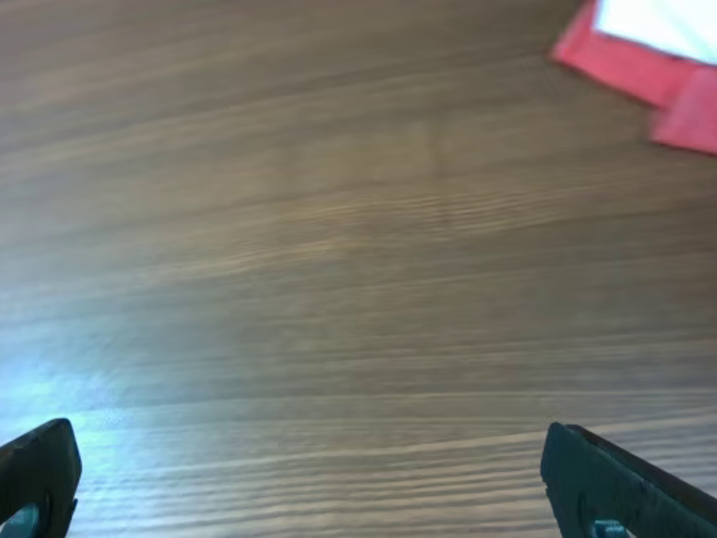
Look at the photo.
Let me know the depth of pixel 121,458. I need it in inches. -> Roughly 10.7 in from the viewpoint.
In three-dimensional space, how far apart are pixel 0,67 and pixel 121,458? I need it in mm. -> Straight line: 413 mm.
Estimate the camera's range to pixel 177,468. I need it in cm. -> About 26.7 cm.
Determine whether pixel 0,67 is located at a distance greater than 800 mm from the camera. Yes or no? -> no
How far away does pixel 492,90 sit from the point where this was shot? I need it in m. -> 0.359 m from the camera.
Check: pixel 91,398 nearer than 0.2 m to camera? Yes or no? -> no
